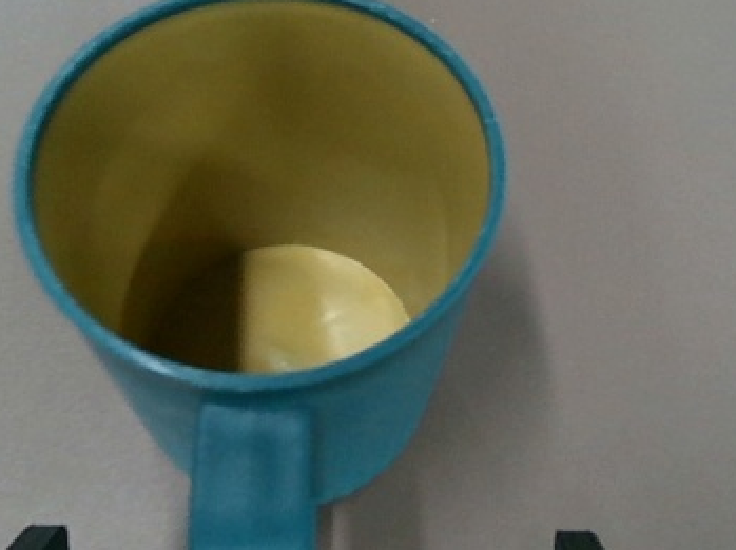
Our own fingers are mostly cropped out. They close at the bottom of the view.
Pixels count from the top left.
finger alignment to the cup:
1.5 cm left, 7.4 cm up
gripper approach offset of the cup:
3.9 cm
